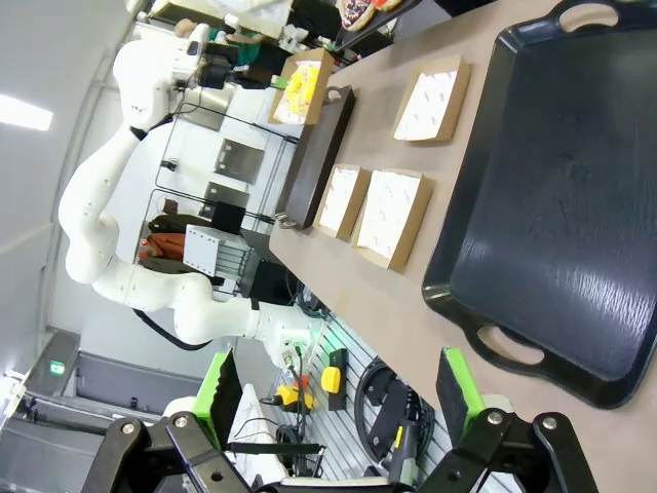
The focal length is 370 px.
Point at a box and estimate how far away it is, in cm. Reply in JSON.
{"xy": [345, 190], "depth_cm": 73.1}
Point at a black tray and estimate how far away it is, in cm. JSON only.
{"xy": [544, 257], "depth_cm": 32.4}
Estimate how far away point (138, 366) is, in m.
4.04
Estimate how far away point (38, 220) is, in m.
2.72
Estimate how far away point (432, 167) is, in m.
0.53
